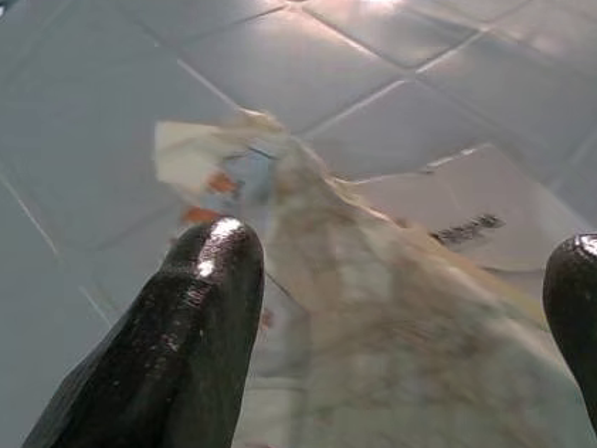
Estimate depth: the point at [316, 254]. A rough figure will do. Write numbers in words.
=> sixteen centimetres
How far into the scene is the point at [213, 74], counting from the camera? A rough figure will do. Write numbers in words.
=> thirty-two centimetres
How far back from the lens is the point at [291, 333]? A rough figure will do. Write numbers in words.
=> seventeen centimetres
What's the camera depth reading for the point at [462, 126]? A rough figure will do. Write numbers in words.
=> thirty centimetres
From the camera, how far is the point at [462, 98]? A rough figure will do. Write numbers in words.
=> thirty-three centimetres
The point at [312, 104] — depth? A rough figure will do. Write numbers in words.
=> thirty-one centimetres
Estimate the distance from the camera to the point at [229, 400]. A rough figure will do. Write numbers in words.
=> eight centimetres
